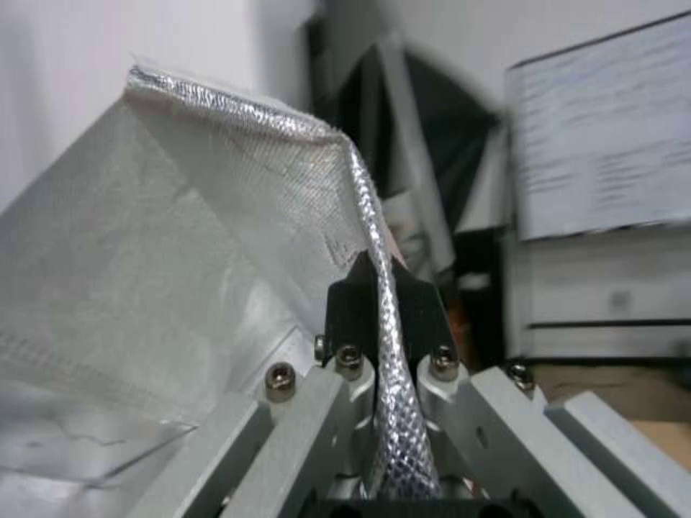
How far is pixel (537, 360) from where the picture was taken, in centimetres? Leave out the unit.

263.5

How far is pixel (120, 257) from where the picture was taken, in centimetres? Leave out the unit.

17.7

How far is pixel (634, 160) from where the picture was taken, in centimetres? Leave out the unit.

205.0

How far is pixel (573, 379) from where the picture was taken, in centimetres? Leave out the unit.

234.2

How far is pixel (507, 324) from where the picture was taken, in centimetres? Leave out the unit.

262.7

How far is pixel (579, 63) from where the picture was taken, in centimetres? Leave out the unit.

204.4

